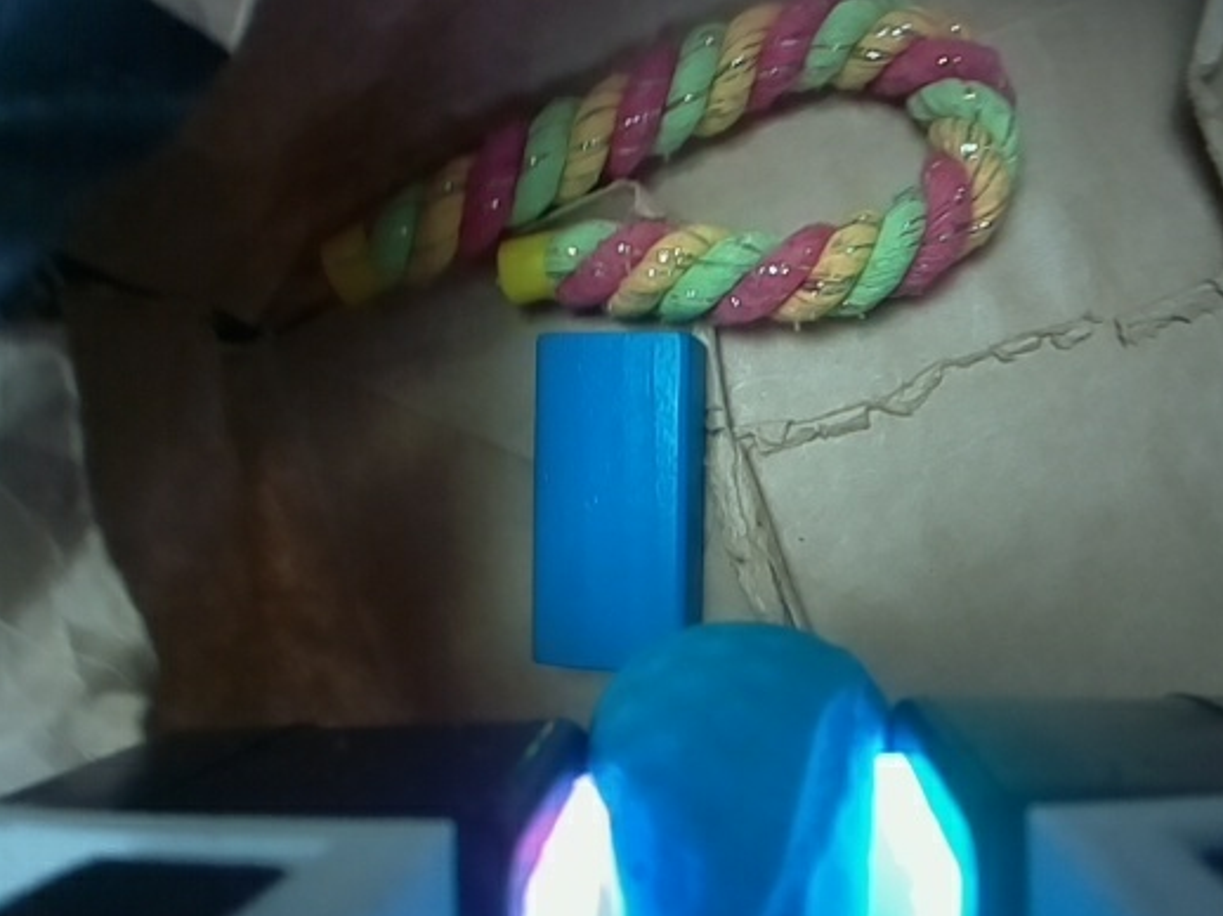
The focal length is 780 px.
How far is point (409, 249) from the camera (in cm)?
14.5
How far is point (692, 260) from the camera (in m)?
0.141
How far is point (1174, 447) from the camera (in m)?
0.146
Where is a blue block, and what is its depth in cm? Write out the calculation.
Position in the image: (622, 496)
Endpoints: (537, 500), (704, 500)
Size in pixels = 704 − 537 = 167 px
Real size ≈ 3.1 cm
Distance from the camera = focal length × real size / size in pixels = 780 × 3.1 / 167 = 14.5 cm
